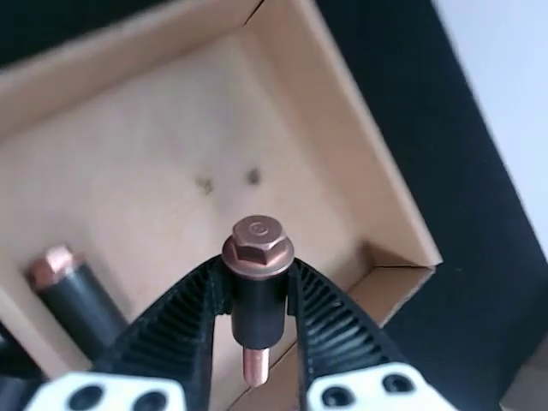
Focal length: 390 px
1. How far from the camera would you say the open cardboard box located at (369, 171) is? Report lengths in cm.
22
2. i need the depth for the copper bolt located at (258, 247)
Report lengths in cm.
11
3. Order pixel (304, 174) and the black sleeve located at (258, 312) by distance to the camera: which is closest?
black sleeve located at (258, 312)
